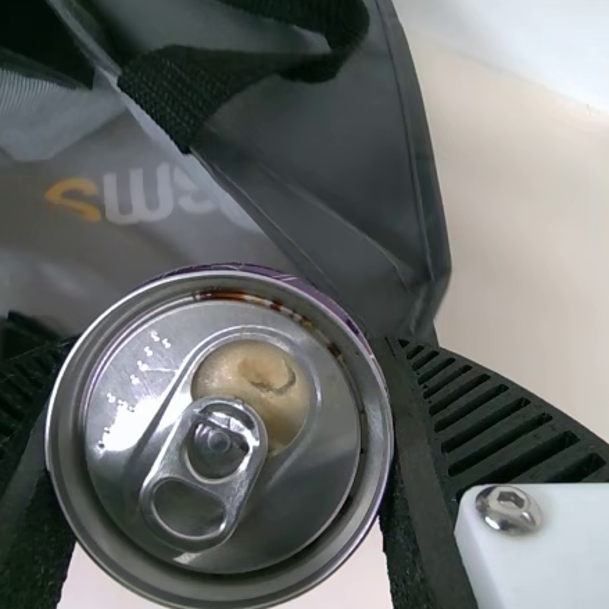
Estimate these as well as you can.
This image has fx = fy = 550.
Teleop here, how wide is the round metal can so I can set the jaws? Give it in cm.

5.3cm

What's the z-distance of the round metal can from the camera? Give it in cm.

8.3cm

